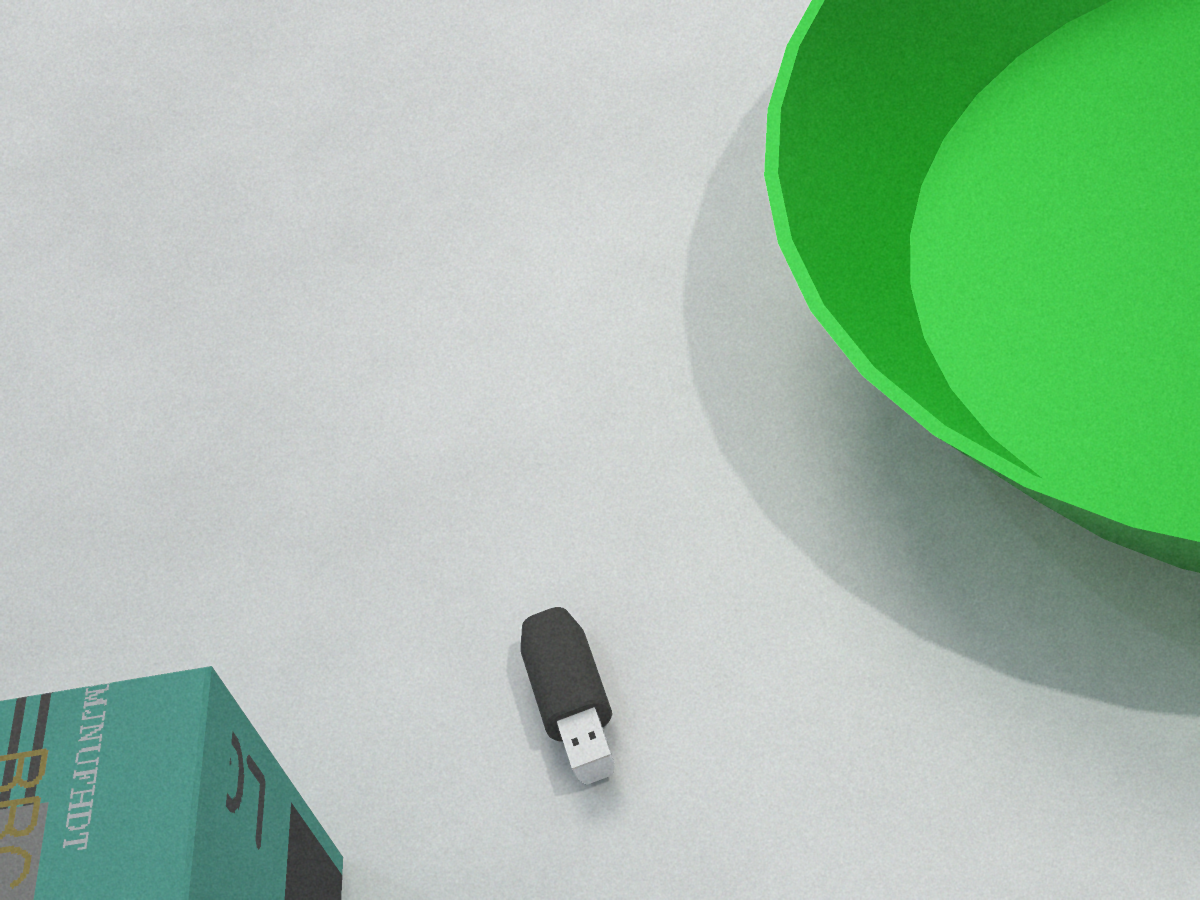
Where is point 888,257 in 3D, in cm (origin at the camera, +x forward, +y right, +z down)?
(45.1, 6.5, -4.3)

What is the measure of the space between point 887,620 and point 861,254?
85mm

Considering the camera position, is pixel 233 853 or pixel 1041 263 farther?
pixel 1041 263

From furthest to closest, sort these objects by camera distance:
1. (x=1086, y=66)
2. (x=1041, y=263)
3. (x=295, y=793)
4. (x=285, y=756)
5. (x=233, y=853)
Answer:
(x=1086, y=66)
(x=1041, y=263)
(x=285, y=756)
(x=295, y=793)
(x=233, y=853)

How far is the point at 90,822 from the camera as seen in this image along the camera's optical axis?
1.076 ft

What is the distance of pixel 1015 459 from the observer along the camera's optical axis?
410 mm

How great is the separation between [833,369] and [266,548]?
0.440 feet

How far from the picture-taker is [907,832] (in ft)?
1.23

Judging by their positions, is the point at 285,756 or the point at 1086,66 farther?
the point at 1086,66

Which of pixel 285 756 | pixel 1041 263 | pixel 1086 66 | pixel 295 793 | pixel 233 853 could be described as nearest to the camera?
pixel 233 853

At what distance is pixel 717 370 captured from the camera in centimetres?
45.6

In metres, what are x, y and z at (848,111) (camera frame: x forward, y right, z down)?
(0.459, 0.057, -0.078)

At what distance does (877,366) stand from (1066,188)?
100 mm

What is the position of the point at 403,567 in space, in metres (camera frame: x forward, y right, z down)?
(0.441, -0.043, 0.026)

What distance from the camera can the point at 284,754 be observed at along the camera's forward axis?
0.42m

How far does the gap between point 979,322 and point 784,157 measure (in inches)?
2.25

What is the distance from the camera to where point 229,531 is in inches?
18.08

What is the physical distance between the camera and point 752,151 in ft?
1.64

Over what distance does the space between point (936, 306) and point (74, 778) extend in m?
0.22

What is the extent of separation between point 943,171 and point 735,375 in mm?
73

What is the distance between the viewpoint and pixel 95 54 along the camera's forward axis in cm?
58.8

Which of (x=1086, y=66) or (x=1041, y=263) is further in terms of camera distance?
(x=1086, y=66)

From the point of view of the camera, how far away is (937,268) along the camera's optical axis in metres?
0.46
